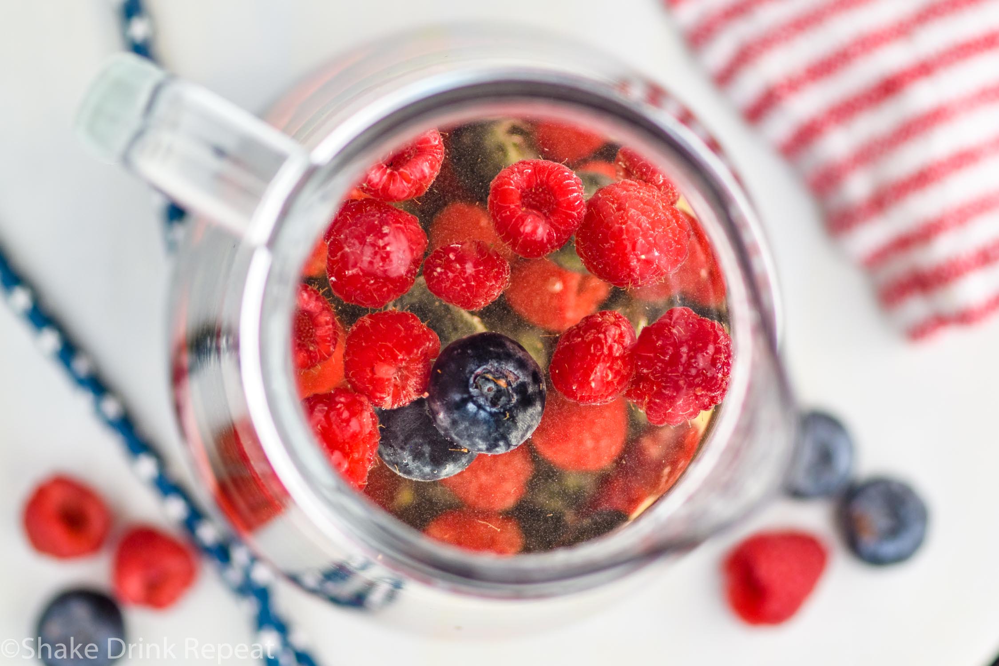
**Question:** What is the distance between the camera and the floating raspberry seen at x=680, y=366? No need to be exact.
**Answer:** roughly 20 centimeters

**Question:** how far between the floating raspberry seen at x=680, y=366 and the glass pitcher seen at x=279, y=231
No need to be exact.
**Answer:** roughly 7 centimeters

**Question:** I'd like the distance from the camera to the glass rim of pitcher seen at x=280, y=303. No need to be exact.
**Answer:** roughly 18 centimeters

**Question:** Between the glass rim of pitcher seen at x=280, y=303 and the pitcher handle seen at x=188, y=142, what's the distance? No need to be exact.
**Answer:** roughly 3 centimeters

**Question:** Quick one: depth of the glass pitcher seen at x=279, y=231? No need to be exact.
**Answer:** roughly 18 centimeters

